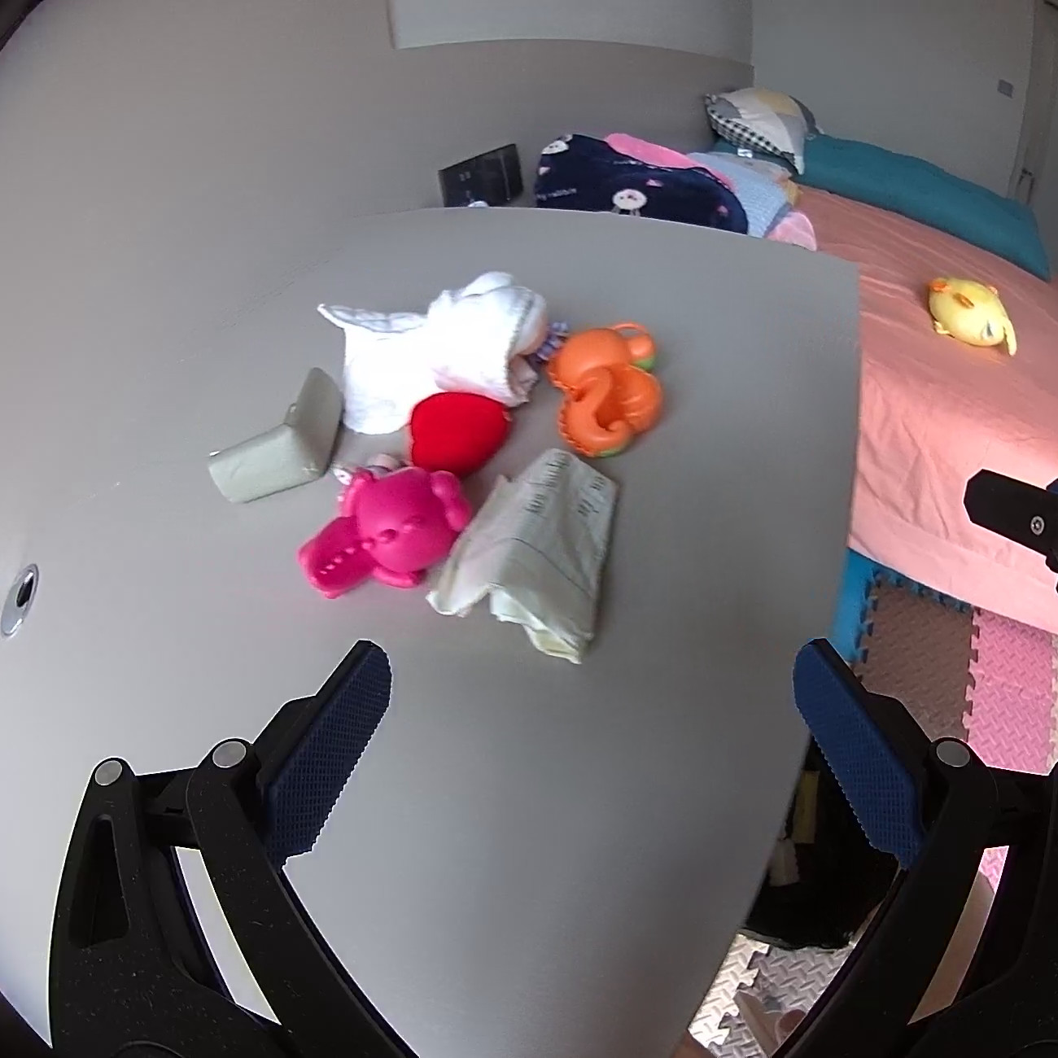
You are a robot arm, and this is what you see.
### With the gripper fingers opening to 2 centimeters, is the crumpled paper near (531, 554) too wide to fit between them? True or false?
true

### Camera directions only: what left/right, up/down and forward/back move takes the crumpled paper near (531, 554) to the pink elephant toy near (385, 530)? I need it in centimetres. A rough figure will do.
left 5, up 1 and forward 0

